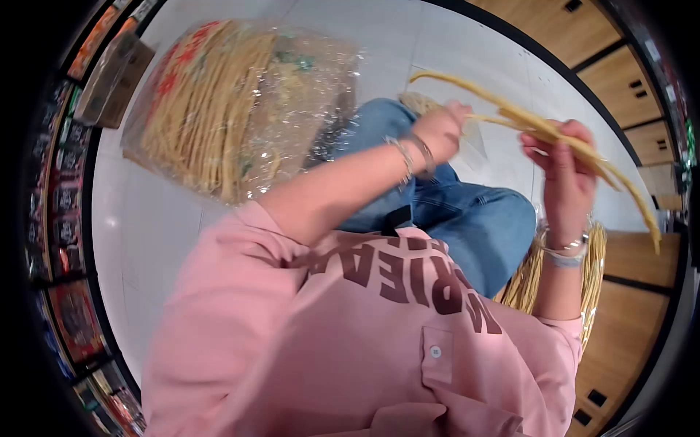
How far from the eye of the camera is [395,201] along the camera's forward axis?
0.431 meters

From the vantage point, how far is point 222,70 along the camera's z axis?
292 millimetres

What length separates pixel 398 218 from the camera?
438mm

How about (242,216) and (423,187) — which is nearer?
(242,216)

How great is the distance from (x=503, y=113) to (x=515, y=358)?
24.3 cm

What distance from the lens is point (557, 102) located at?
0.760 metres

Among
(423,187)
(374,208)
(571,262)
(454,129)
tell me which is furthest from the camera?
(423,187)

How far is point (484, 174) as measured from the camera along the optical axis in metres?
0.699

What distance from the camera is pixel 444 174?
566 mm

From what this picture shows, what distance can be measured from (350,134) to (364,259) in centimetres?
25.3

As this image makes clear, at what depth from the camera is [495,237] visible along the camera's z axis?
16.58 inches

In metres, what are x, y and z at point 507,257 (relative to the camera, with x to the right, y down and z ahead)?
(0.312, 0.089, 0.413)

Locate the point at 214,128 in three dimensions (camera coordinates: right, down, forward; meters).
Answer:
(-0.266, -0.157, 0.310)

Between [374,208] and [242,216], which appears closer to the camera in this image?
[242,216]

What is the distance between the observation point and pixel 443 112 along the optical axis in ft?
0.854

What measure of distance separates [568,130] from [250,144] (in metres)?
0.455

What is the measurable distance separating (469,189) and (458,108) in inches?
12.56

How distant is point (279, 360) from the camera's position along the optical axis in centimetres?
9.3

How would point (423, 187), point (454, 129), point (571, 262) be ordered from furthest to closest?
point (423, 187) → point (454, 129) → point (571, 262)

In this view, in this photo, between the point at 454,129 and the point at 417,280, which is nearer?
the point at 417,280

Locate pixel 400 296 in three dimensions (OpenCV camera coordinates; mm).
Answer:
(32, 71, 190)

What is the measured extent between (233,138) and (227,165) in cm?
5.1

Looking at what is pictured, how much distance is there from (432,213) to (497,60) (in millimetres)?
867
